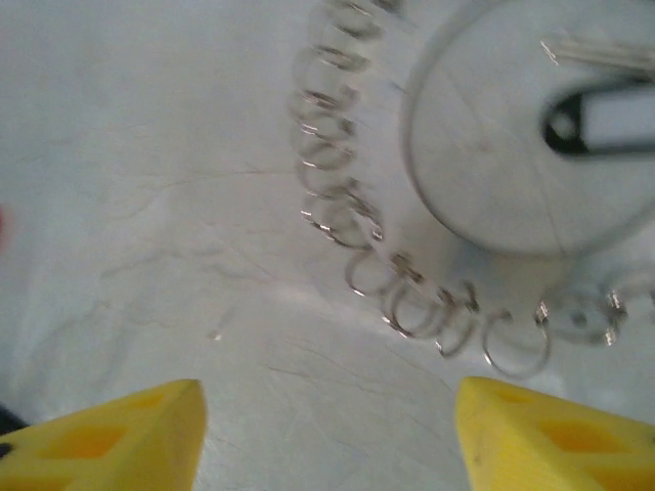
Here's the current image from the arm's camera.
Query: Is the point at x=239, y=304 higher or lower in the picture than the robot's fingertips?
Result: higher
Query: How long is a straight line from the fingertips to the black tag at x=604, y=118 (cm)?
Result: 11.7 centimeters
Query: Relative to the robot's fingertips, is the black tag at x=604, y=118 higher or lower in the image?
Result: higher
